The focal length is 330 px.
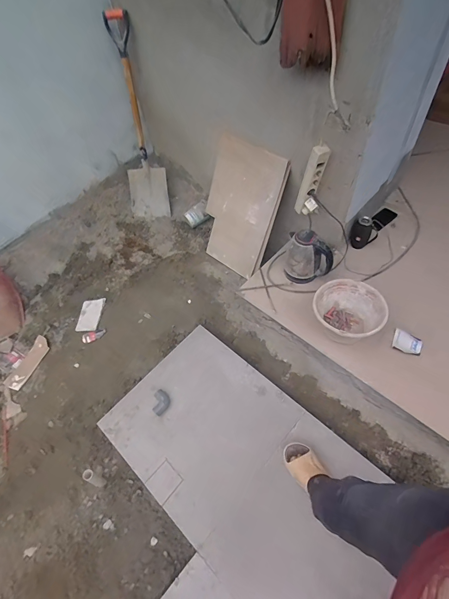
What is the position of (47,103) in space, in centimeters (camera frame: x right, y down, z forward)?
(-83.4, -92.3, 153.9)

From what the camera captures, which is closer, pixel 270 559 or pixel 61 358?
pixel 270 559

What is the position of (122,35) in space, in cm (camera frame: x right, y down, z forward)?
(-42.0, -108.8, 134.6)

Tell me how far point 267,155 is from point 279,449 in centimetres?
114.1

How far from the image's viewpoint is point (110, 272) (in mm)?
1738

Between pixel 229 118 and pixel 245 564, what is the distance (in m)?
1.597

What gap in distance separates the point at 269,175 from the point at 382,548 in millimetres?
1252

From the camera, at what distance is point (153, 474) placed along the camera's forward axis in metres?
1.163

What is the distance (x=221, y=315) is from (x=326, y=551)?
0.958 meters

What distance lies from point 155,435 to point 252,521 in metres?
0.438

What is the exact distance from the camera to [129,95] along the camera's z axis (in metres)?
1.592

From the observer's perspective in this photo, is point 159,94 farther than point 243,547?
Yes

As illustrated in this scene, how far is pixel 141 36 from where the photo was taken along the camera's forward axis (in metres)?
1.306

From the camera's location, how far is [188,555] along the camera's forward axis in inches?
40.75

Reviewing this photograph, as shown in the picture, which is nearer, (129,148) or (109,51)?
(109,51)

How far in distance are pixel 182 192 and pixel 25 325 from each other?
107.0cm

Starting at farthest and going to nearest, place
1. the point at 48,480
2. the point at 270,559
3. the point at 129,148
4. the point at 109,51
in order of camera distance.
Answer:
the point at 129,148 → the point at 109,51 → the point at 48,480 → the point at 270,559

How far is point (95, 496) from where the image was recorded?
3.872 feet

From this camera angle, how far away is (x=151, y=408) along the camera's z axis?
1.269 metres

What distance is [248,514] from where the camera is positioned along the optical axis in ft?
3.601

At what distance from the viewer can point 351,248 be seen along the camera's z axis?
1446 mm

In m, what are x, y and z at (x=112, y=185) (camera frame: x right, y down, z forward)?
(-0.628, -0.641, 1.834)

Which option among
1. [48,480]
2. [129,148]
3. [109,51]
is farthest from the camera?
[129,148]
